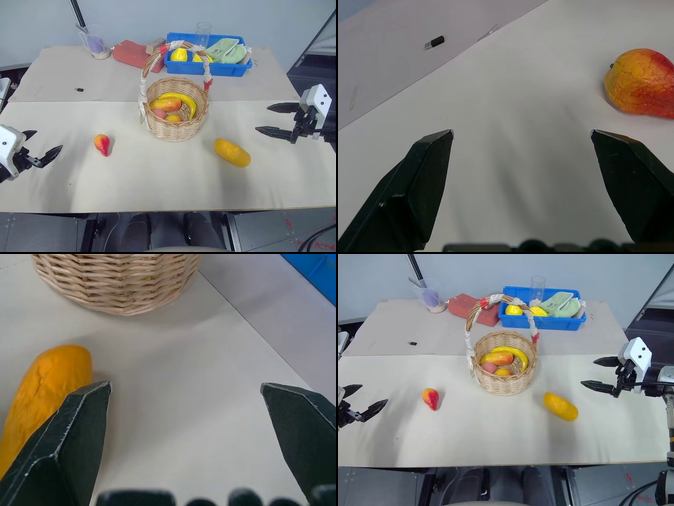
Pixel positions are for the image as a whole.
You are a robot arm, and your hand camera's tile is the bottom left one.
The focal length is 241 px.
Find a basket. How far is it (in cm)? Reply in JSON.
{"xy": [114, 266], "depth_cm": 19.9}
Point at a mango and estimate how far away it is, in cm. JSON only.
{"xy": [41, 393], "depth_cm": 15.6}
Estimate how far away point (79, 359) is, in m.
0.18
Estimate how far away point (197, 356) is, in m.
0.26
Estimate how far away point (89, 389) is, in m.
0.08
